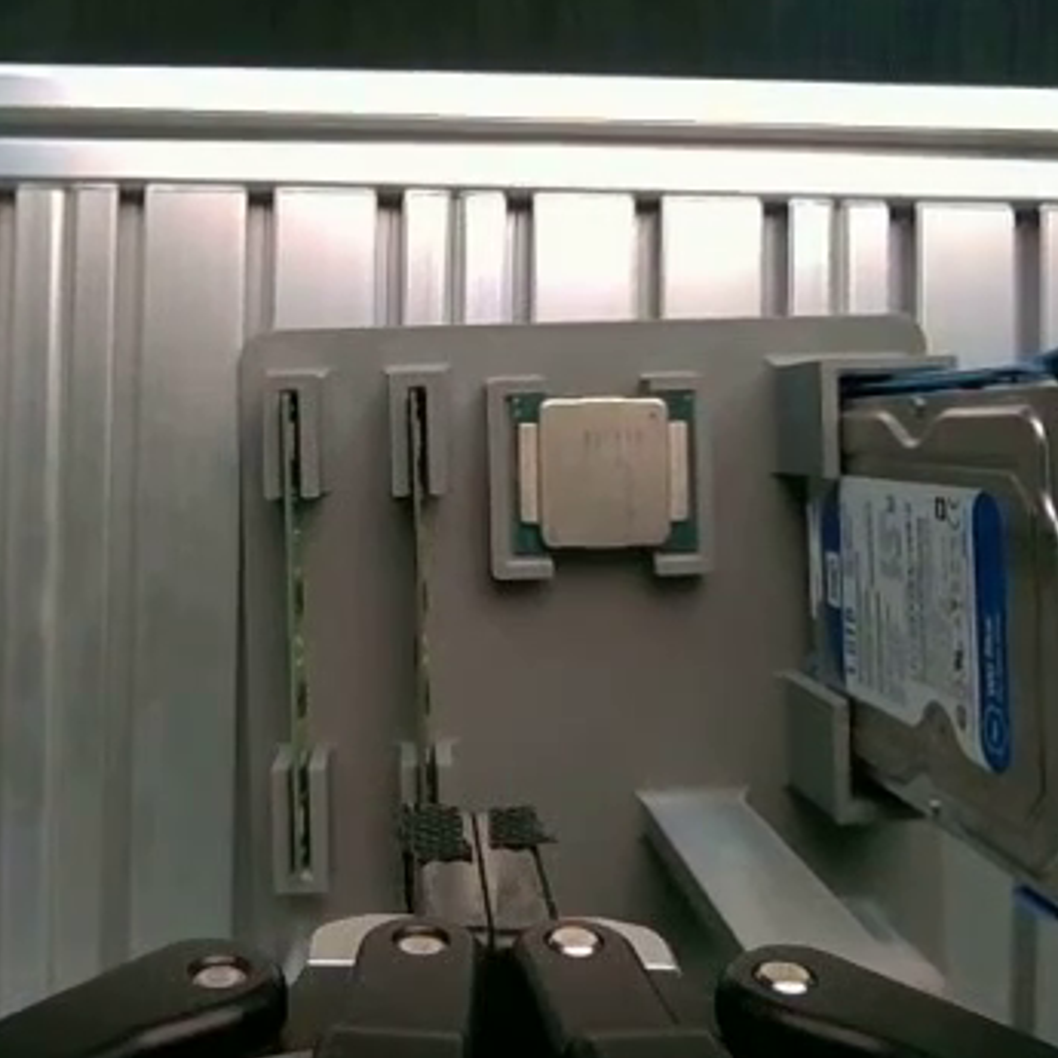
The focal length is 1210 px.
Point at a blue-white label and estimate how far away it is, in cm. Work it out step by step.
Position in the image: (909, 550)
Opposite edges: (909, 484), (915, 723)
Span in pixels = sqrt((915 - 909)^2 + (723 - 484)^2) = 239 px
Physical span ≈ 5.8 cm
Distance = focal length * physical span / span in pixels = 1210 * 5.8 / 239 = 29.4 cm
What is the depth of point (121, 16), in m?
1.247
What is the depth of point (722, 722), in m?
0.363
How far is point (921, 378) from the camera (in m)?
0.306
